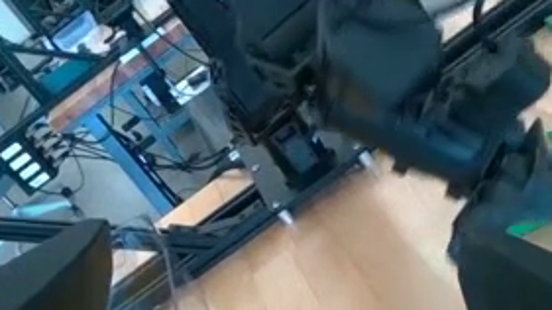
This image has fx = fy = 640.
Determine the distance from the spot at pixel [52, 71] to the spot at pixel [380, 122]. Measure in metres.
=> 1.767 metres
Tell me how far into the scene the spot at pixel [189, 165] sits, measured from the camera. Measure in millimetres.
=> 2372 millimetres
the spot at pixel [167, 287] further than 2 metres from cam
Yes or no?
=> No
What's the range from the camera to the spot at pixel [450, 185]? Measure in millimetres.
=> 425 millimetres
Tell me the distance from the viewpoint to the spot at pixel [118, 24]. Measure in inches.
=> 76.0 inches
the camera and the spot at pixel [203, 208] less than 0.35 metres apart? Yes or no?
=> No
